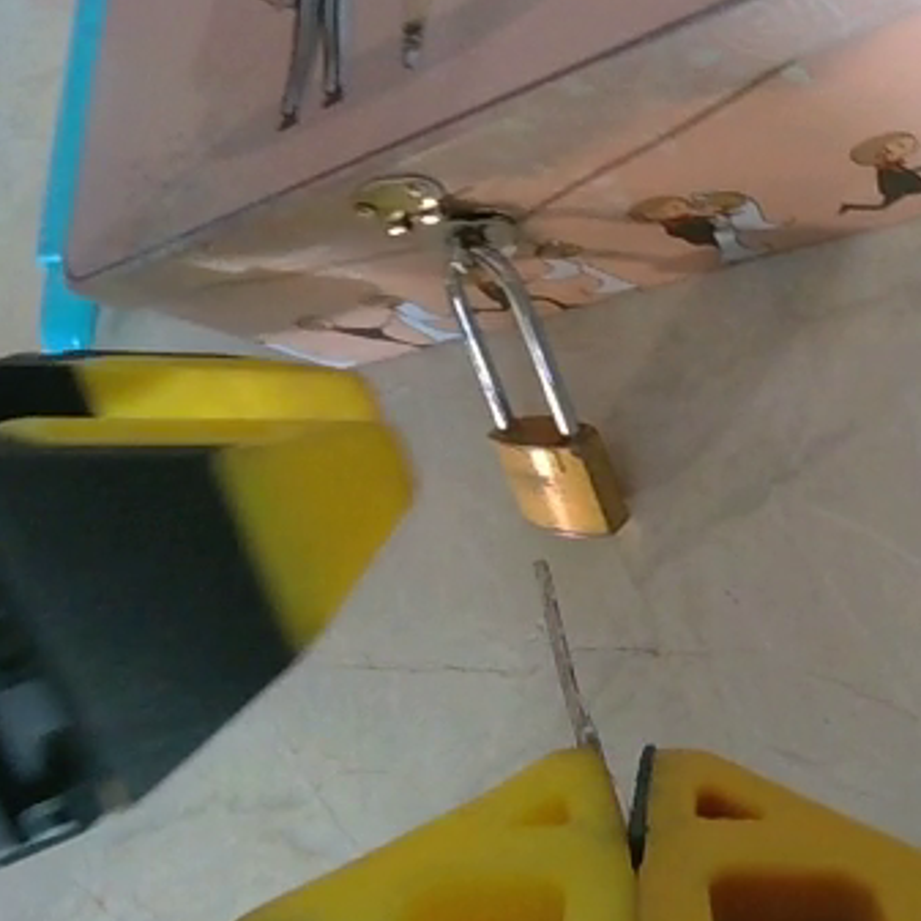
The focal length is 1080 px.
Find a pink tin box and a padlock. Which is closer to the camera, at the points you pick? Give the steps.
Pink tin box: at (676, 15), depth: about 16.5 cm
Padlock: at (556, 463), depth: about 24.3 cm
Comparison: 16.5 < 24.3
Closer to the camera: pink tin box
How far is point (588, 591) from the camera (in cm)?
25.9
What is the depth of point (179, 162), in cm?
25.3
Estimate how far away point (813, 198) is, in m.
0.218
